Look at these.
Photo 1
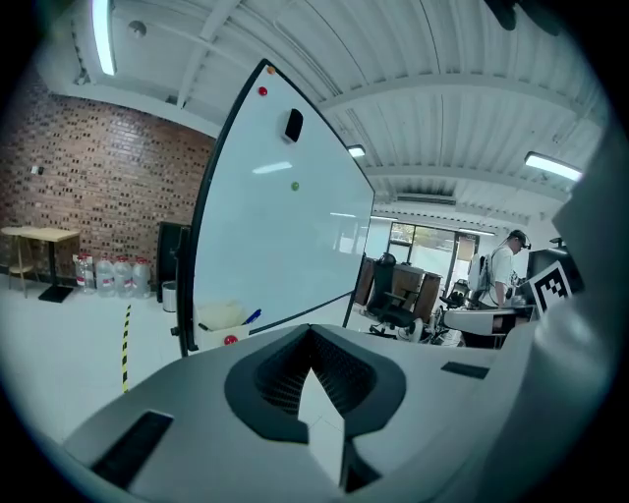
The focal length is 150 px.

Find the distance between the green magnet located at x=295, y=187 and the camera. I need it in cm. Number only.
51.1
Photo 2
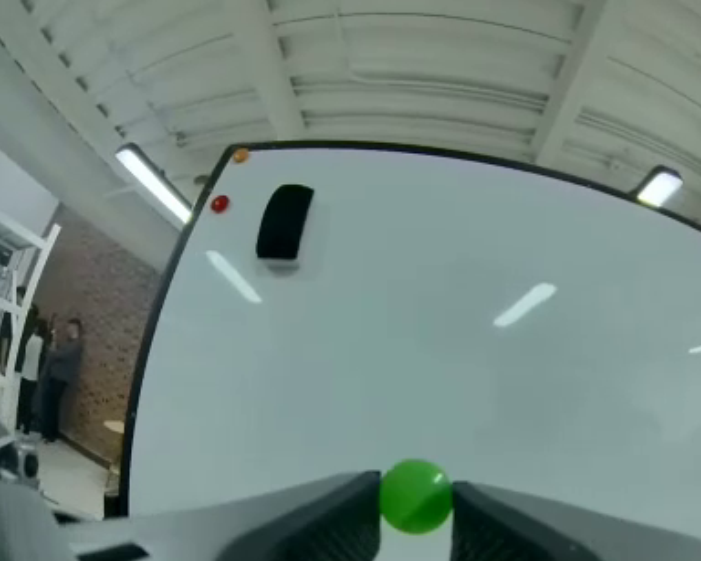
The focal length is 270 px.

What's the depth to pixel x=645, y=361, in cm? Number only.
22.3
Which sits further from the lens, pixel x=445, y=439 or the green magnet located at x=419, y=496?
pixel x=445, y=439
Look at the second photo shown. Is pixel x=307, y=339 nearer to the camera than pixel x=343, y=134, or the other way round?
pixel x=307, y=339
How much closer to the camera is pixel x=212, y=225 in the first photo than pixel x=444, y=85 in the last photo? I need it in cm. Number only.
104.3
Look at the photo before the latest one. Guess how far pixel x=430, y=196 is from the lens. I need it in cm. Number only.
278.4
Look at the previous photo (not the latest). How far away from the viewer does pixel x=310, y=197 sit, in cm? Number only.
58.5
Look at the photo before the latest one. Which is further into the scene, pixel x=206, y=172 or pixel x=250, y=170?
pixel x=250, y=170
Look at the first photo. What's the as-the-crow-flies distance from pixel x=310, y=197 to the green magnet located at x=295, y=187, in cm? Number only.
9.2
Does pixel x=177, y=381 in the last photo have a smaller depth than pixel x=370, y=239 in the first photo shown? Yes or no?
Yes
